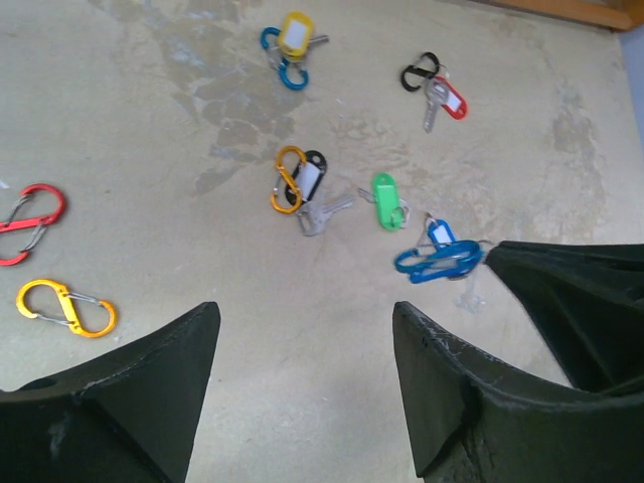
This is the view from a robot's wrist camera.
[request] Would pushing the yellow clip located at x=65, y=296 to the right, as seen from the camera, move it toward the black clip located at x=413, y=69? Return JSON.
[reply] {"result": "yes"}
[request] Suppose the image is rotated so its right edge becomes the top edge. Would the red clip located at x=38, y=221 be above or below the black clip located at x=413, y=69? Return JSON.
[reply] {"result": "below"}
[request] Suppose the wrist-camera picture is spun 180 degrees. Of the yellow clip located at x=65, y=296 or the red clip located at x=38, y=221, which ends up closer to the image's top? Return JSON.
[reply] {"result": "the yellow clip"}
